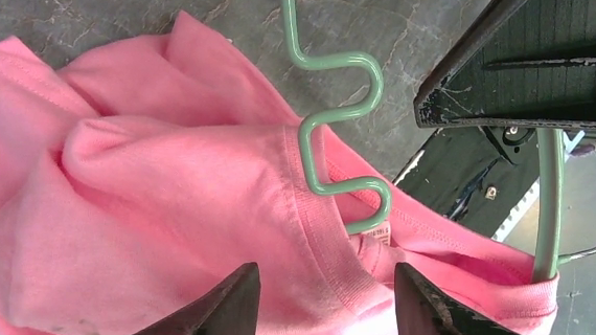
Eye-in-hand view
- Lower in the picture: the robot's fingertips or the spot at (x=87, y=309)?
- The spot at (x=87, y=309) is lower in the picture.
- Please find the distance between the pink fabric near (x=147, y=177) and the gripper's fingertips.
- Something like 75 millimeters.
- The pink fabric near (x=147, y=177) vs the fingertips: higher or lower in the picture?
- The pink fabric near (x=147, y=177) is higher in the picture.
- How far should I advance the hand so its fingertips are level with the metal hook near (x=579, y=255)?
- About 154 millimeters.
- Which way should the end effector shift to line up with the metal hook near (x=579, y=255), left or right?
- Right, that's it.
